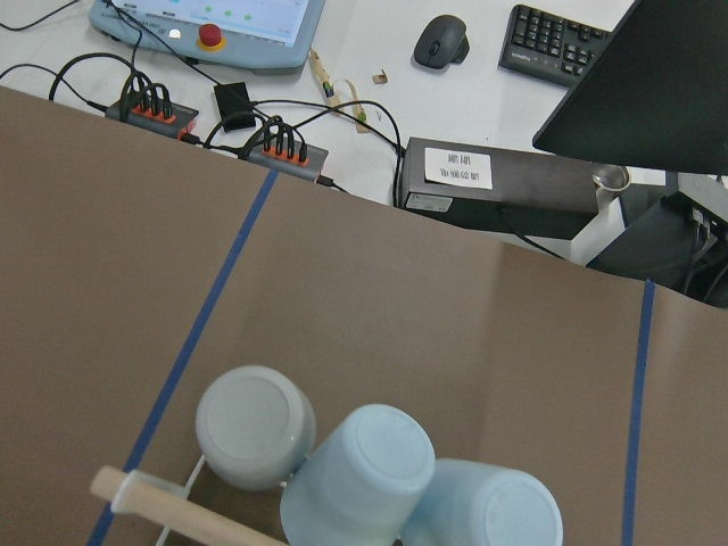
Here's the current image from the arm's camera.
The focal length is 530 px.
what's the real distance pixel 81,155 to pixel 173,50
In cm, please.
Estimated: 24.3 cm.
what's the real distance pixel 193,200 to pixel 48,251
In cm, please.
Estimated: 13.5 cm.
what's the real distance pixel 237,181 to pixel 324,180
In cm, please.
Estimated: 14.4 cm.
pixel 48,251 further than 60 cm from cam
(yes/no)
No.
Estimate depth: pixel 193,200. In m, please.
Close to 0.513 m.
